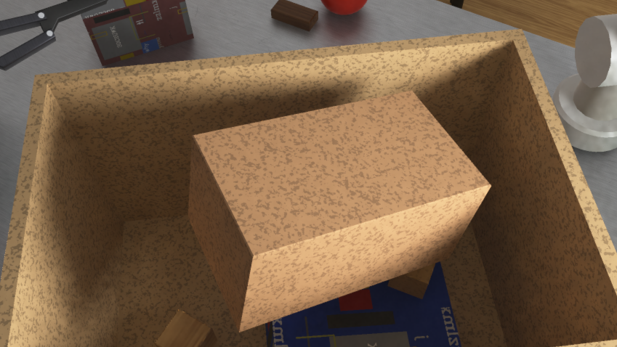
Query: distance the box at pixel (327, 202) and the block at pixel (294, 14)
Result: 0.468 meters
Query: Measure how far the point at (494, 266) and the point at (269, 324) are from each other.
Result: 0.220 meters
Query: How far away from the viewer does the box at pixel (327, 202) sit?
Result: 0.385 meters
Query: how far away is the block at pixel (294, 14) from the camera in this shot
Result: 0.796 meters
